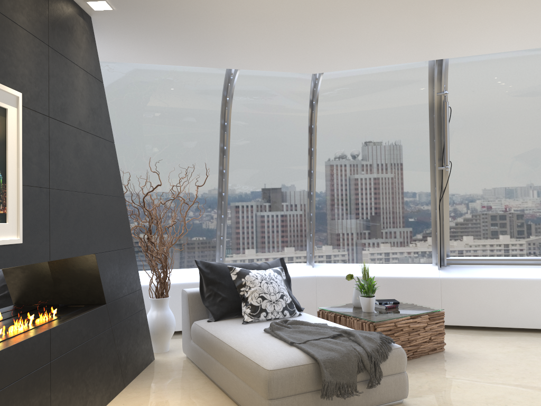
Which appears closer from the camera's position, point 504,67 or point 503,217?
point 504,67

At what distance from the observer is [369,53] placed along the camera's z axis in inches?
171

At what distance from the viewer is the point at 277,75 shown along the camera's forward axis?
5681 mm

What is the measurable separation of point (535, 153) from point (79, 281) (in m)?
5.15

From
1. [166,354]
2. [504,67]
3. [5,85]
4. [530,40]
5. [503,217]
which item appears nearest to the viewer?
[5,85]

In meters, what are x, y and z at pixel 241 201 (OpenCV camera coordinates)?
(-0.39, -0.02, 6.21)

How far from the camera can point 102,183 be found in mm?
3579

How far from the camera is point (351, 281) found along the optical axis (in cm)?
602

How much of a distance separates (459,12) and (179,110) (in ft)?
11.0

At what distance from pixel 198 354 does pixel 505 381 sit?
8.63 feet

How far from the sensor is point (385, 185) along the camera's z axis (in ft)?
20.1

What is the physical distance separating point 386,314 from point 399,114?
2574mm

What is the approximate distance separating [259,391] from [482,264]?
3.93 meters

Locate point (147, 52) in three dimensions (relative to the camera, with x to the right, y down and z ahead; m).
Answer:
(-1.11, -1.35, 4.20)

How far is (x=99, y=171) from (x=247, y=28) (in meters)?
1.61

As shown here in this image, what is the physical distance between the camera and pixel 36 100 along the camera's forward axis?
2700 millimetres

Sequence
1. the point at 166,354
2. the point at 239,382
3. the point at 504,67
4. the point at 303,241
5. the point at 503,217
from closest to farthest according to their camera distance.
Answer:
the point at 239,382
the point at 166,354
the point at 504,67
the point at 503,217
the point at 303,241

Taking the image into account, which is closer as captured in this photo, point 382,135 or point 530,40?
point 530,40

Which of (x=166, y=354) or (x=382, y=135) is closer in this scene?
(x=166, y=354)

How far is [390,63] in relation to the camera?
4643 mm

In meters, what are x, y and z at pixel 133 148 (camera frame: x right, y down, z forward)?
(-1.66, -0.66, 5.68)

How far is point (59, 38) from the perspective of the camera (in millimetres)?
2988

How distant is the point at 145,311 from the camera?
4.46 meters
